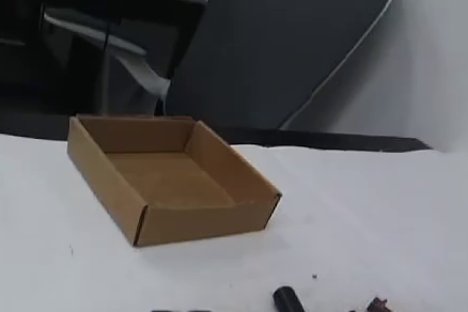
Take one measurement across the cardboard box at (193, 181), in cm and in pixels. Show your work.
Physical span ≈ 17.4 cm
Edge pixels: (85, 180), (269, 183)
Span in pixels = √((269 - 85)² + (183 - 180)²) = 184 px
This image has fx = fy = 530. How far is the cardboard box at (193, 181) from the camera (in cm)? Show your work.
Distance = focal length × physical span / span in pixels = 530 × 17.4 / 184 = 50.1 cm
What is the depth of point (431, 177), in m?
0.762
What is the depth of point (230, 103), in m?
1.111
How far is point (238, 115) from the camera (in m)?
1.081
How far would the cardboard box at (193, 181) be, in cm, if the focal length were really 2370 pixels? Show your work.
Distance = focal length × physical span / span in pixels = 2370 × 17.4 / 184 = 224.1 cm
